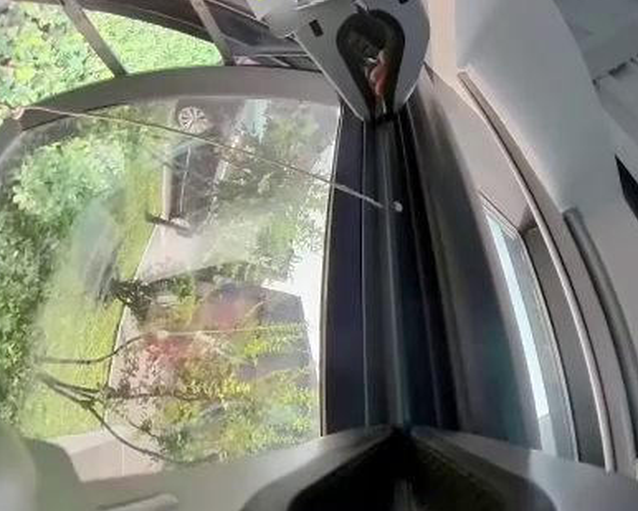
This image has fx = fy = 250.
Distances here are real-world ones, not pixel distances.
[INFO] line length point (x=399, y=111) to point (x=572, y=412): 75.4 centimeters.
[INFO] point (x=374, y=328) distance from point (x=471, y=346): 5.1 centimeters.
[INFO] estimated depth of point (x=572, y=412): 32.6 centimeters.
[INFO] point (x=471, y=346) distance to camera: 9.8 centimeters.
[INFO] point (x=399, y=111) or point (x=427, y=214) farther away: Point (x=399, y=111).
